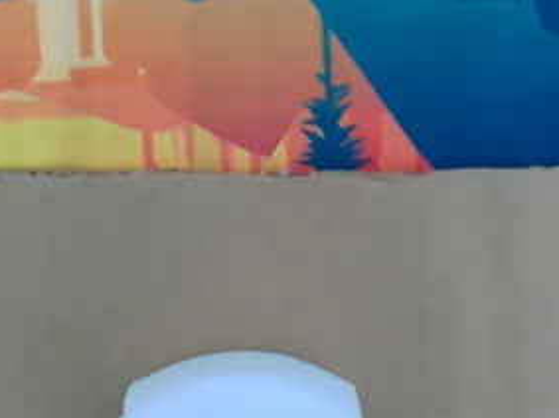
- Distance of pixel 206,113 from the lens in inches?
- 11.1 in
- Depth of pixel 190,85 from the viewer in inches?
- 11.1 in
- Say the depth of pixel 54,36. Measure in inches.
- 11.0 in
- Pixel 54,36 to pixel 190,85, how far in inches?
- 1.8 in
- Say the depth of pixel 18,117. Measure in inches.
- 11.0 in
- Camera distance of pixel 58,407 in inches?
- 10.9 in
